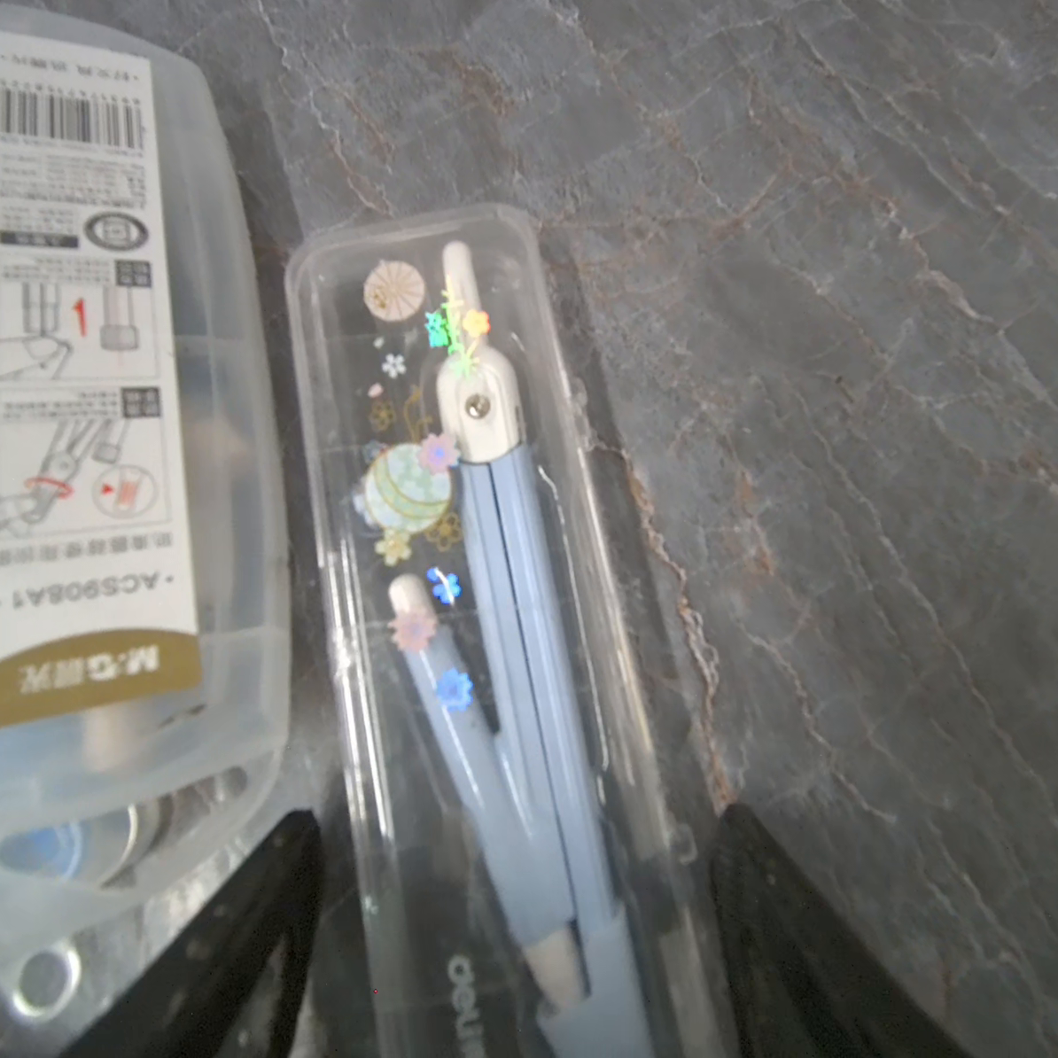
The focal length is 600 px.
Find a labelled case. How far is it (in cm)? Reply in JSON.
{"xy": [531, 930], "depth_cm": 9.4}
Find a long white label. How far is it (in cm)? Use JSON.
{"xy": [81, 576], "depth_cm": 8.3}
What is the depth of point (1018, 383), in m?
0.126
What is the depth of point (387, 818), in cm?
10.3
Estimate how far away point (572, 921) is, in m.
0.094
